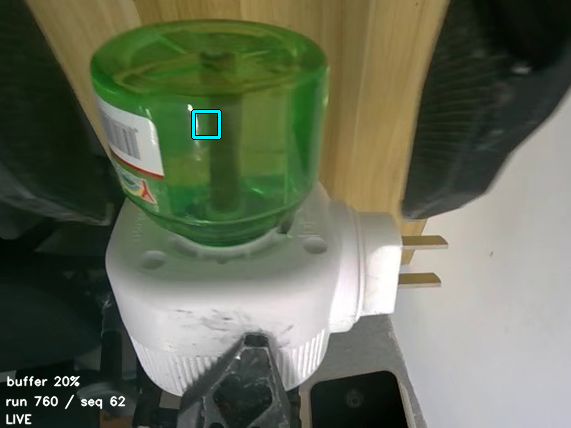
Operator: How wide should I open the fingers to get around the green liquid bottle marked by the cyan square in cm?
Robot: Maybe 4 centimeters.
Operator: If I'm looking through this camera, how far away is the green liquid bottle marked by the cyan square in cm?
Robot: Roughly 7 centimeters from the viewpoint.
